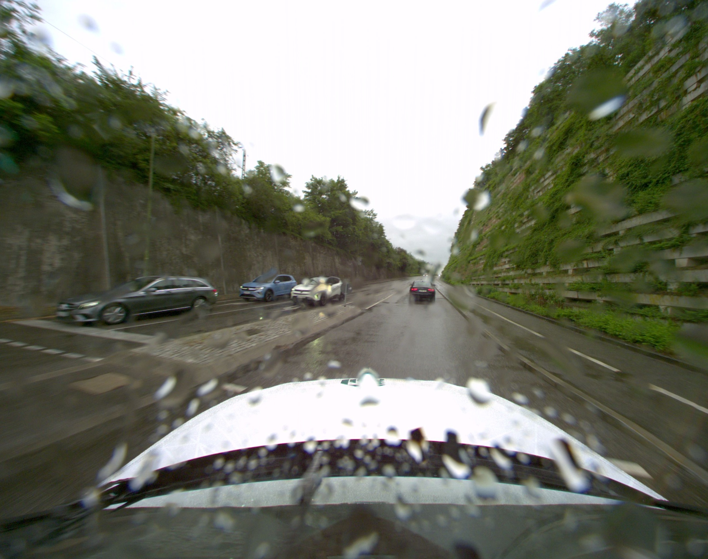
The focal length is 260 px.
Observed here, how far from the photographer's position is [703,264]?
583 cm

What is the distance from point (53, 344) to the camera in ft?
18.8

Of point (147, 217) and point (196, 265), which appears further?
point (196, 265)

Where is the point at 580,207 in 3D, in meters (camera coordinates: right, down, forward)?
(10.44, -3.30, 12.51)

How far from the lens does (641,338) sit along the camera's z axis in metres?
6.08

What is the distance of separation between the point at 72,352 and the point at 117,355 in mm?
1321

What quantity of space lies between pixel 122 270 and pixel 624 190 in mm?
20219

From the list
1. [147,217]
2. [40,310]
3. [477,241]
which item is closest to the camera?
[40,310]

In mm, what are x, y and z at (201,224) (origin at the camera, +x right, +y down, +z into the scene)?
(-9441, -3182, 15881)

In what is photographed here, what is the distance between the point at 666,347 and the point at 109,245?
59.6ft

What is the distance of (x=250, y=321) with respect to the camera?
352 inches

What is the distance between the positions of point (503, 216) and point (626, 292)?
21383mm

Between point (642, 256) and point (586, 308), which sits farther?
point (586, 308)

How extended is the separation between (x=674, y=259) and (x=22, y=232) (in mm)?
20697

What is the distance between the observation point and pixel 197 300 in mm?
10636

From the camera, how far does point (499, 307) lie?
43.8 ft

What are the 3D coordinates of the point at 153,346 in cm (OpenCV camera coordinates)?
(-392, 129, 505)

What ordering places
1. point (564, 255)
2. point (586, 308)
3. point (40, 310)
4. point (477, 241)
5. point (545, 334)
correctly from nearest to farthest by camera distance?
point (545, 334), point (586, 308), point (40, 310), point (564, 255), point (477, 241)

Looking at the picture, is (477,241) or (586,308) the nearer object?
(586,308)

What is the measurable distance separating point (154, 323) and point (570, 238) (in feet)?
52.7

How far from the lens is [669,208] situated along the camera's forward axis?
7099 mm

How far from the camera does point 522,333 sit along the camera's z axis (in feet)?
23.8

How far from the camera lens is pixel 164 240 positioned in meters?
13.6
